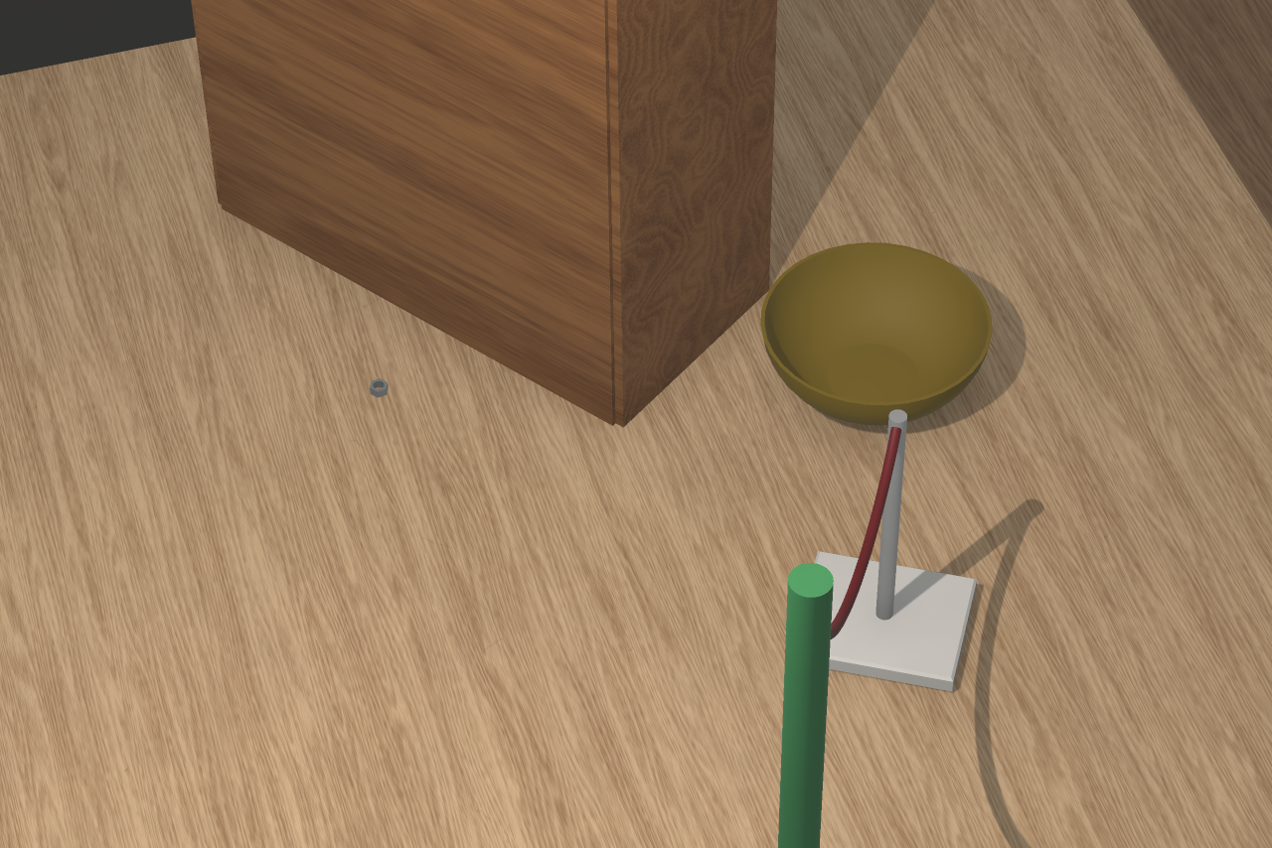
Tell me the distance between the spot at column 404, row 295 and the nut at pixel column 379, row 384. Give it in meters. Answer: 0.09 m
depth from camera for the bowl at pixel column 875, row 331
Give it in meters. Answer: 2.65 m
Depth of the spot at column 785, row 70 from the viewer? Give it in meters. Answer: 2.88 m
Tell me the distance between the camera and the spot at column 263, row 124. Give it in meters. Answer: 2.65 m
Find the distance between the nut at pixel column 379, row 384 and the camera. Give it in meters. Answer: 2.62 m
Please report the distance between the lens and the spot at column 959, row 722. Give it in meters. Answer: 2.39 m
